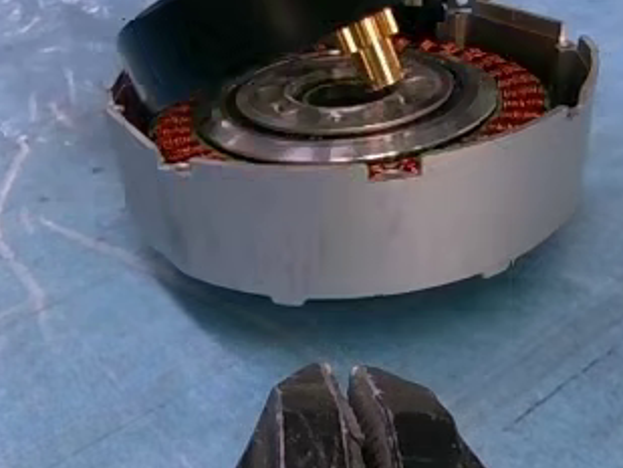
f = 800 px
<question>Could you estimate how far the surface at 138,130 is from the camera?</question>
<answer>146 millimetres</answer>
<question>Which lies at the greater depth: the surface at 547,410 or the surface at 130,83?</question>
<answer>The surface at 130,83</answer>
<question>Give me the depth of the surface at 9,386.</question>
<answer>143 millimetres</answer>
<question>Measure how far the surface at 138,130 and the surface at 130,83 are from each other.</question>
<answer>20 millimetres</answer>
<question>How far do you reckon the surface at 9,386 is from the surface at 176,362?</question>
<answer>32 millimetres</answer>
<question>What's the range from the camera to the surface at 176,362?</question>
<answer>146 millimetres</answer>
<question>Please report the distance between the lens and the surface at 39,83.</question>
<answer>263 millimetres</answer>
